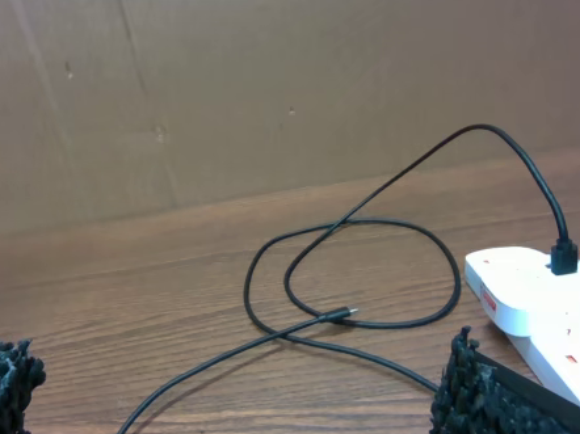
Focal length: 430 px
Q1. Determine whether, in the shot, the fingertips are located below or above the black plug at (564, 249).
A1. Below

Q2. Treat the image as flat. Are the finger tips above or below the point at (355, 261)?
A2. Below

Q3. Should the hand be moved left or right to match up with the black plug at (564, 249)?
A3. Right

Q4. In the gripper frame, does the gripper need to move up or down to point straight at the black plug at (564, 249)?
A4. Down

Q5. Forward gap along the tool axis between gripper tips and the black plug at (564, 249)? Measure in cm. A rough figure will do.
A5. 17 cm

